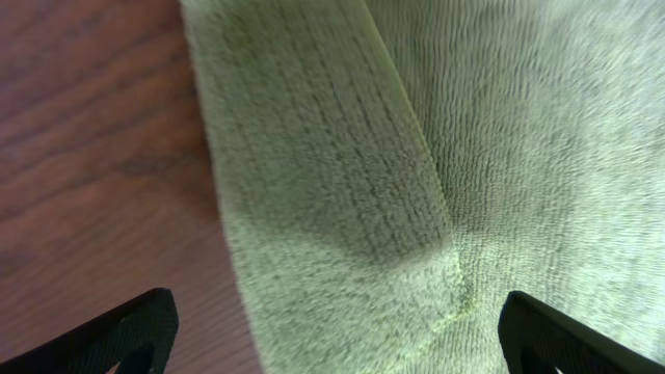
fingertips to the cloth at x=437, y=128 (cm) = 7.6
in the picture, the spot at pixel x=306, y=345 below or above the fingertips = below
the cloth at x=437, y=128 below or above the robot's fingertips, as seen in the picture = above
